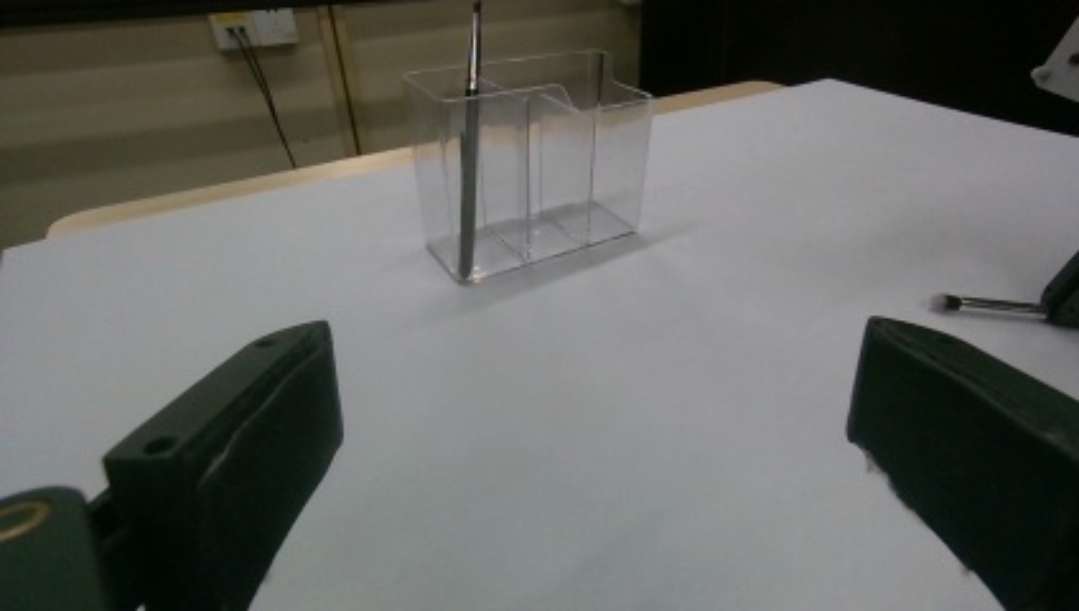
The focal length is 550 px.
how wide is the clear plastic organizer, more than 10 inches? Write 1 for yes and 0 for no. 0
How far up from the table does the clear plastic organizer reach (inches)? 3.9 inches
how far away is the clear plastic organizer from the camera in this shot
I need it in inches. 11.4 inches
